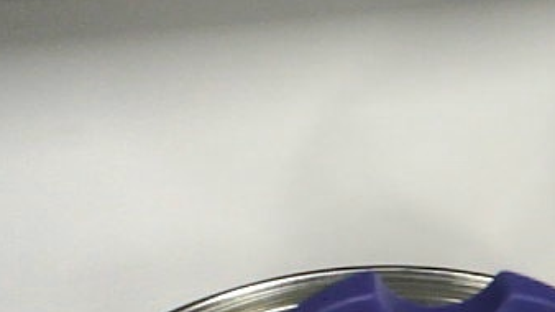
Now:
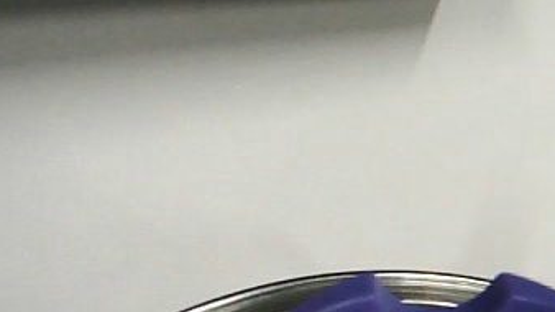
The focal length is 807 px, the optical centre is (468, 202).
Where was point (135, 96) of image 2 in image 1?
[513, 43]
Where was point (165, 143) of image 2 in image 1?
[532, 89]
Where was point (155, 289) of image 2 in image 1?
[509, 227]
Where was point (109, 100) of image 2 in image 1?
[492, 46]
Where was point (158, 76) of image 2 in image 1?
[534, 24]
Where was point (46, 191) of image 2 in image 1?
[435, 128]
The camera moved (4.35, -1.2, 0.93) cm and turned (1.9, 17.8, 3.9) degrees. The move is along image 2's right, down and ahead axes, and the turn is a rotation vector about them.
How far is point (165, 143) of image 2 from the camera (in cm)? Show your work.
In image 1: (532, 89)
Lens distortion: small
Without the rotation = (532, 89) rotated by (-1.9, -17.8, -3.9) degrees = (271, 118)
Disparity in x = 271 − 165 = 106 px
Pixels from centre = 271 − 468 = -197 px
Depth = (focal length × move right − pixels from centre × move ahead) ÷ disparity = (807 × 4.35 − (-197) × 0.93) ÷ 106 = (3510.45 − (-183.21)) ÷ 106 = 3693.66 ÷ 106 = 34.8 cm
